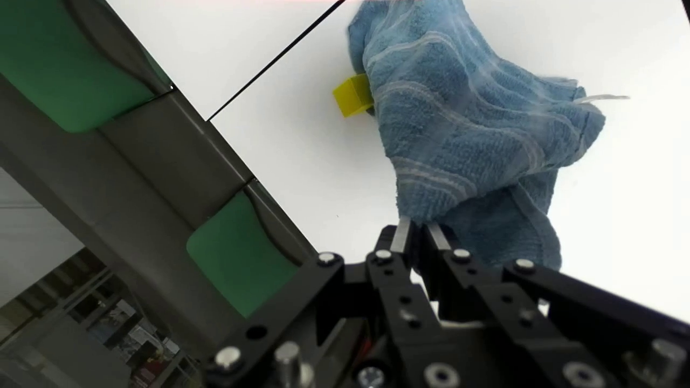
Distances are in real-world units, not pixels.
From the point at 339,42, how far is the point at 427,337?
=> Looks like 0.587 m.
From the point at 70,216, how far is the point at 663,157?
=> Looks like 1.839 m.
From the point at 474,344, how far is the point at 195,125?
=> Looks like 1.341 m.
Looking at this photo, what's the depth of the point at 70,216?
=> It's 1.503 m away.
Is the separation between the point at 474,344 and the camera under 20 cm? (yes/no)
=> yes
